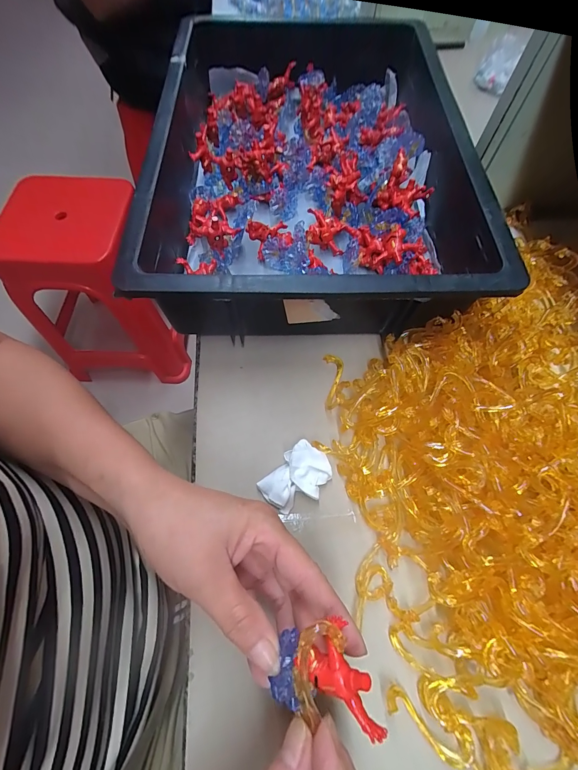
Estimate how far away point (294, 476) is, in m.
0.256
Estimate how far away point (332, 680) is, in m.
0.153
